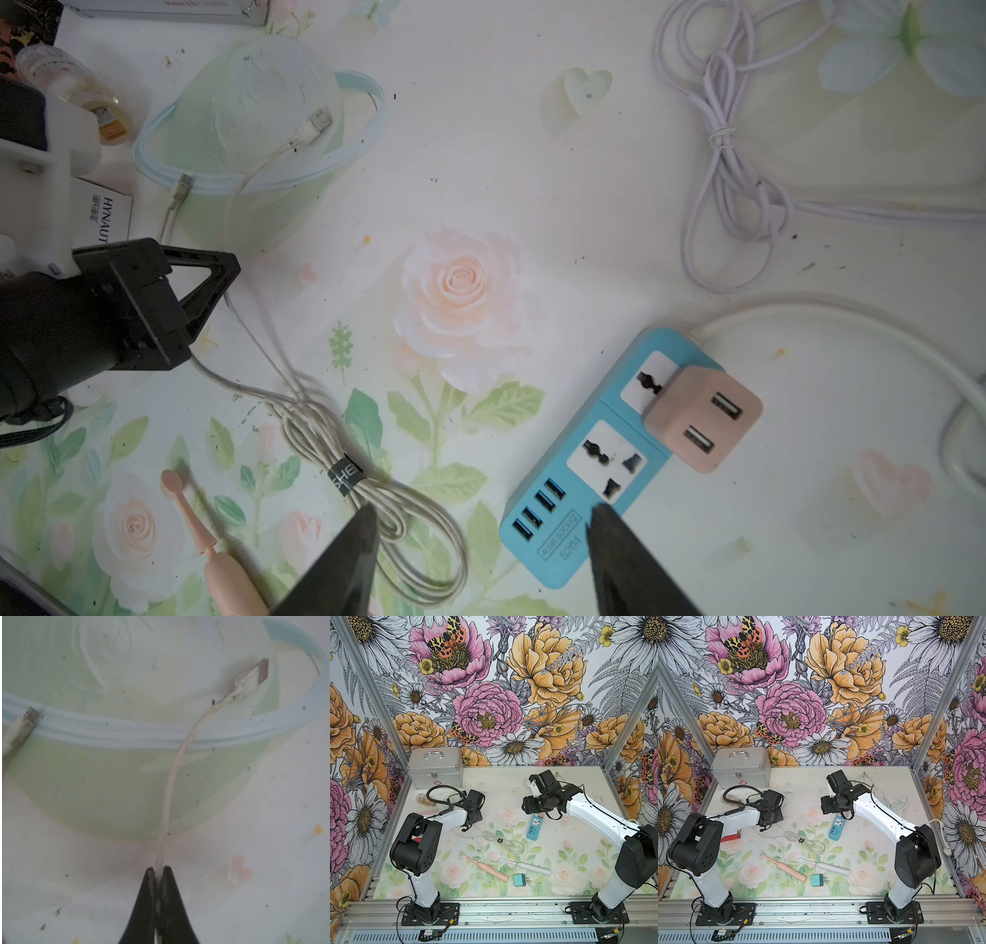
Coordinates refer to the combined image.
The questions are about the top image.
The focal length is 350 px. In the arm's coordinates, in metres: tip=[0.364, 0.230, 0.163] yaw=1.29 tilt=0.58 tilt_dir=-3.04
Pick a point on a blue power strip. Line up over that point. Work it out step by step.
Blue power strip: at (582, 491)
Where the gripper would land: (536, 415)
Error right in the picture ≈ 0.030 m
Error up in the picture ≈ -0.035 m
Picture right, in the arm's axes = (cos(yaw), sin(yaw)) = (cos(1.29), sin(1.29)) = (0.277, 0.961)
Picture up, in the arm's axes = (-sin(yaw), cos(yaw)) = (-0.961, 0.277)
Move = error right · picture right + error up · picture up = 0.030 · (0.277, 0.961) + (-0.035) · (-0.961, 0.277) = (0.042, 0.019) m
Goal = tip + move = (0.364, 0.230) + (0.042, 0.019) = (0.406, 0.249) m
Distance to move = √(0.042² + 0.019²) = 0.046 m
Lined up to begin with (within 0.02 m)? 0.046 ≥ 0.02, so no
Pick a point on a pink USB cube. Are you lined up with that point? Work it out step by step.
Pink USB cube: at (702, 418)
Where the gripper would land: (536, 415)
Error right in the picture ≈ 0.081 m
Error up in the picture ≈ 0.015 m
Picture right, in the arm's axes = (cos(yaw), sin(yaw)) = (cos(1.29), sin(1.29)) = (0.277, 0.961)
Picture up, in the arm's axes = (-sin(yaw), cos(yaw)) = (-0.961, 0.277)
Move = error right · picture right + error up · picture up = 0.081 · (0.277, 0.961) + 0.015 · (-0.961, 0.277) = (0.008, 0.082) m
Goal = tip + move = (0.364, 0.230) + (0.008, 0.082) = (0.372, 0.312) m
Distance to move = √(0.008² + 0.082²) = 0.082 m
Lined up (within 0.02 m)? 0.082 ≥ 0.02, so no
